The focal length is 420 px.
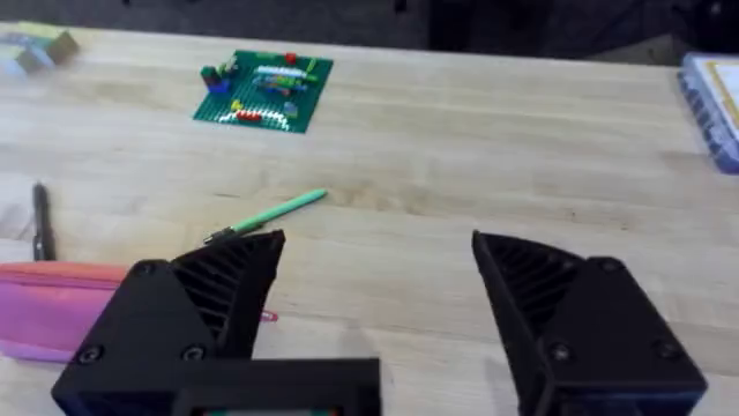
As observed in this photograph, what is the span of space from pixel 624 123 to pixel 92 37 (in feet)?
2.76

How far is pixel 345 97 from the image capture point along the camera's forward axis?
1.988 ft

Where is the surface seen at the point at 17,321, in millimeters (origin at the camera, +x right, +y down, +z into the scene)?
(-307, 103, 363)

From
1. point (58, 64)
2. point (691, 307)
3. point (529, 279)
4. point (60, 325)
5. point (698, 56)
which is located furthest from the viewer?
point (58, 64)

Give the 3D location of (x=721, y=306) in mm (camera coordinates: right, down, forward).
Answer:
(340, 103, 414)

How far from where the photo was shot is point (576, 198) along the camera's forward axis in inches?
19.43

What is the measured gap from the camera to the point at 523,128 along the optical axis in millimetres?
563

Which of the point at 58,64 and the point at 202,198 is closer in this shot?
the point at 202,198

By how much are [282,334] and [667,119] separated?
1.845ft

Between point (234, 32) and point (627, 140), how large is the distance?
7.242ft

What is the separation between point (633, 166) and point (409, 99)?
0.983 ft

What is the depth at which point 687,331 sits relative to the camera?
40.1 centimetres

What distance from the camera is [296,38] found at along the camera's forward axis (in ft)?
7.36

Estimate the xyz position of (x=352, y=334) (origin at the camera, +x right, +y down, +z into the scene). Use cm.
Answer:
(-2.1, 12.8, 40.6)

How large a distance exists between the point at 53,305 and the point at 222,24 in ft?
7.61

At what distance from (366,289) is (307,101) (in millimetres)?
299

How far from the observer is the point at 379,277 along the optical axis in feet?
1.44

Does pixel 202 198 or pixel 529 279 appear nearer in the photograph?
pixel 529 279

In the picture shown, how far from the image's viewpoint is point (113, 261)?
0.46 meters

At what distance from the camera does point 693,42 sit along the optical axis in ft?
6.94

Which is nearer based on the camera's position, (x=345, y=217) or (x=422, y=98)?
(x=345, y=217)

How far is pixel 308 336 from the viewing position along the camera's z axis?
40.6cm

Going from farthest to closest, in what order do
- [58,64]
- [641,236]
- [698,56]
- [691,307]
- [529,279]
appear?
[58,64] > [698,56] > [641,236] > [691,307] > [529,279]
